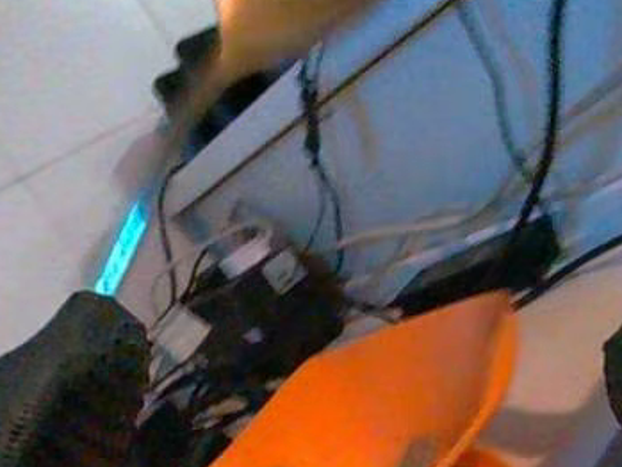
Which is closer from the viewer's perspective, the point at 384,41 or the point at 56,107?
the point at 384,41

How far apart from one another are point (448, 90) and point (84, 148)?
50.4 cm

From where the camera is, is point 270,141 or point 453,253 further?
point 270,141

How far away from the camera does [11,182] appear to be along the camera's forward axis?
0.81 metres

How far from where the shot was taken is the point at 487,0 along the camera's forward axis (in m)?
0.45

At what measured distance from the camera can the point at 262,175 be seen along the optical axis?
74.5cm

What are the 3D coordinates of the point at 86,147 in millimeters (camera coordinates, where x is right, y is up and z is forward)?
(-267, 101, 858)

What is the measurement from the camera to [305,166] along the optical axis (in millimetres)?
677

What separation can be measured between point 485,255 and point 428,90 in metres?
0.13

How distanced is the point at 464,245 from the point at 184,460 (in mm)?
279

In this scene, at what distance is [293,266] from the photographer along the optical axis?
70.5 cm

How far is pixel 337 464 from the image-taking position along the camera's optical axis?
362 mm

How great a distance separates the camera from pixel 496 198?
53.1 centimetres

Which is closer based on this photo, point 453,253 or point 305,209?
point 453,253

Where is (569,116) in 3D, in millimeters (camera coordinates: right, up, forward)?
(163, 74, 453)

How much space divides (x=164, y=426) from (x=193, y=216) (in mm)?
381

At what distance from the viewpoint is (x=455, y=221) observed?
0.57 meters

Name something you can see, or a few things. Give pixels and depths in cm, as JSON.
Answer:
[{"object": "orange bowl", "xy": [355, 414], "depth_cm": 36.9}]
